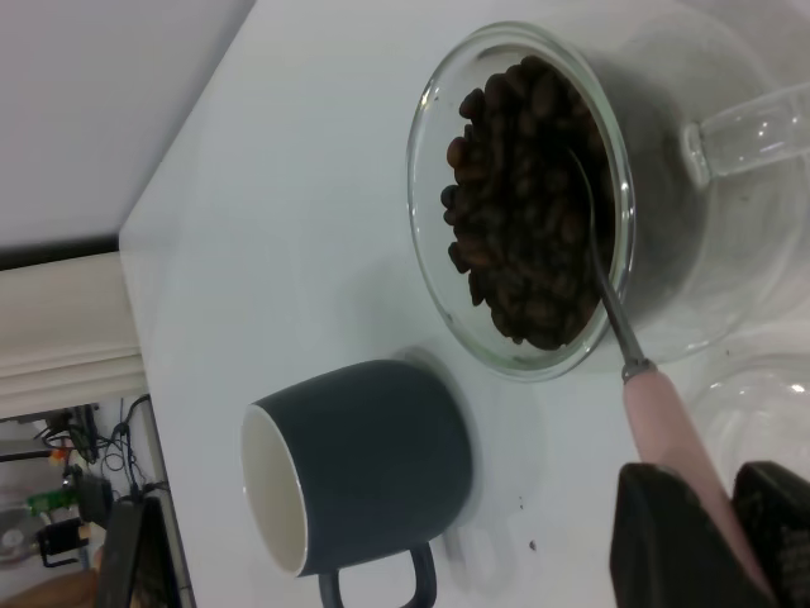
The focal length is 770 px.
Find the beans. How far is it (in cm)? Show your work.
Pixel: (519, 214)
Edges: (508, 69), (548, 350)
Span in the image = √((548 − 508)² + (350 − 69)²) = 284 px
Physical span ≈ 7.2 cm
Distance from the camera = focal length × physical span ÷ span in the image = 770 × 7.2 ÷ 284 = 19.5 cm
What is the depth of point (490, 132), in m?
0.20
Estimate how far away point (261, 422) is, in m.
0.35
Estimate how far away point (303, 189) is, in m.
0.47
